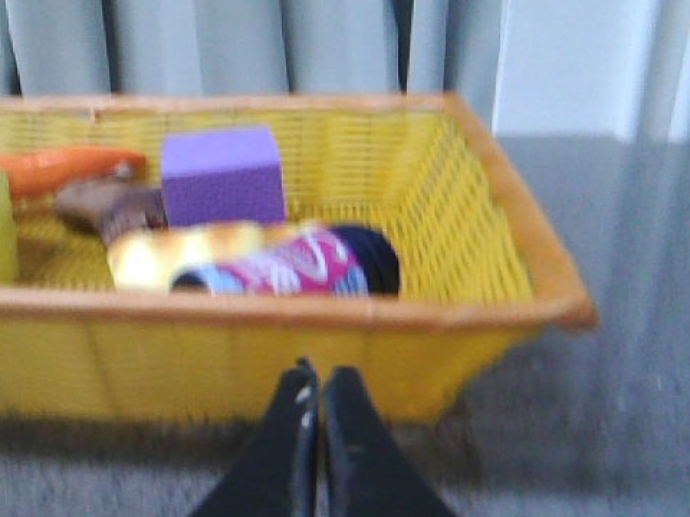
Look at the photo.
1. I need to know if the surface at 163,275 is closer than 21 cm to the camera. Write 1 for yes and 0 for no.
0
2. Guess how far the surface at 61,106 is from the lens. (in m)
0.453 m.
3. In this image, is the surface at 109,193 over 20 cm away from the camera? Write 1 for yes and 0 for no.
1
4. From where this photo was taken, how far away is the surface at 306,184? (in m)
0.443 m.
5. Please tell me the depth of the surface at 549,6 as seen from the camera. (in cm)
60.5 cm.
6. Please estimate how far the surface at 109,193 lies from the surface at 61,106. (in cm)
10.5 cm.
